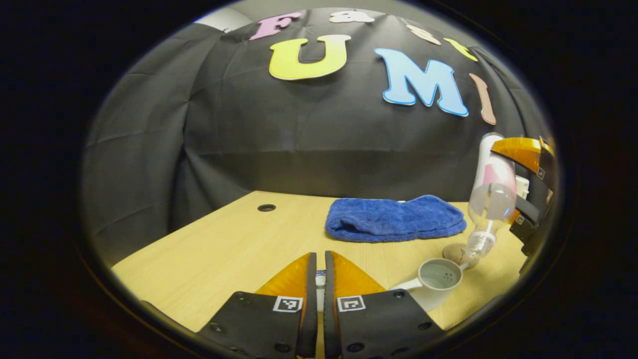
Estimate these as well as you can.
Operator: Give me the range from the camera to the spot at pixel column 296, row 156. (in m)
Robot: 0.559 m
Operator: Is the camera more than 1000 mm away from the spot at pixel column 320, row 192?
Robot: No
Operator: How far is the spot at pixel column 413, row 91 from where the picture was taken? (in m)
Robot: 0.418 m
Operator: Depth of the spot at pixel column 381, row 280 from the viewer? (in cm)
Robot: 18.3 cm
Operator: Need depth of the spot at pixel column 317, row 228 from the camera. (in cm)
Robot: 35.5 cm
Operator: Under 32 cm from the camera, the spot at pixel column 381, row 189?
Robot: No
